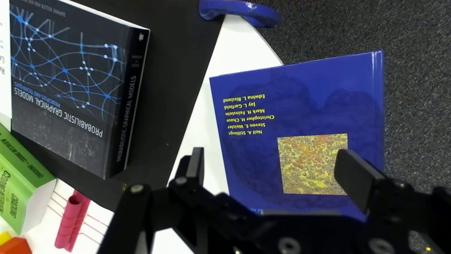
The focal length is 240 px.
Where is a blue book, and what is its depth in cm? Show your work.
Pixel: (300, 116)
Edge pixels: (223, 158), (383, 132)
Size in pixels = sqrt((383 - 223)**2 + (158 - 132)**2) = 162 px
Real size ~ 18.2 cm
Depth = focal length * real size / size in pixels = 240 * 18.2 / 162 = 27.0 cm
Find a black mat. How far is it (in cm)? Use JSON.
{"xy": [173, 106], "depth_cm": 36.3}
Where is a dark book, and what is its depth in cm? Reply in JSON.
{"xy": [70, 81], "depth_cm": 35.1}
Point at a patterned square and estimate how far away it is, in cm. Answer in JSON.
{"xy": [313, 165], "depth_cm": 27.9}
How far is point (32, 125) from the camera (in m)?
0.406
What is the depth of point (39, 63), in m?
0.362
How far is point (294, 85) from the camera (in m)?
0.263
